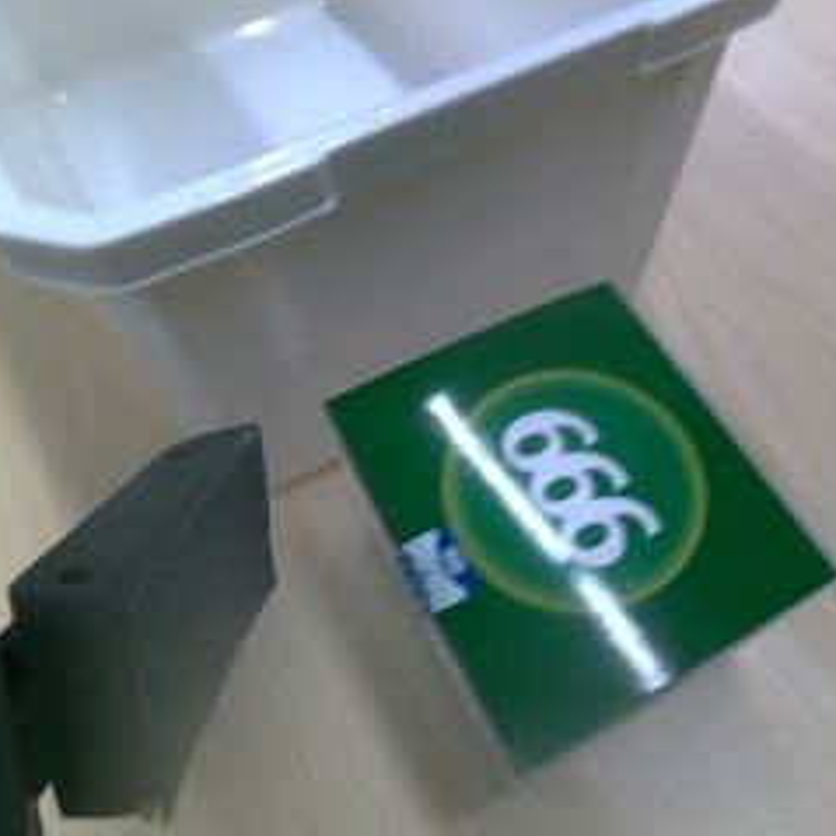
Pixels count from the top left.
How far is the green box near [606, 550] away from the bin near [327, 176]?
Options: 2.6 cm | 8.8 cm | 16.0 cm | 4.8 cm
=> 8.8 cm
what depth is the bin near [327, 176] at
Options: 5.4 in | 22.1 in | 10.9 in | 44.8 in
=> 5.4 in
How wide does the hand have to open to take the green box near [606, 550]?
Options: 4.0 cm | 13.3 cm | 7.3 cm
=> 7.3 cm
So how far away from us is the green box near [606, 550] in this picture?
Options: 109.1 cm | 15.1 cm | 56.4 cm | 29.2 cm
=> 15.1 cm
